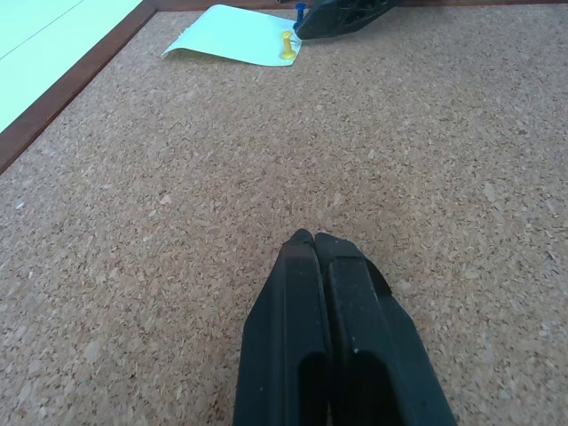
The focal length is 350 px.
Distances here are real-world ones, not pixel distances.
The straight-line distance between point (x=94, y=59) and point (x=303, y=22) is 12.2 cm.
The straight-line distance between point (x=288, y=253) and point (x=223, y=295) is 2.8 cm.
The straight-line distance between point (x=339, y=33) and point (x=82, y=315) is 17.5 cm.
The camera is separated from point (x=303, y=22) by 17.9 cm.
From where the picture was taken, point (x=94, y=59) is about 19.9 cm away.
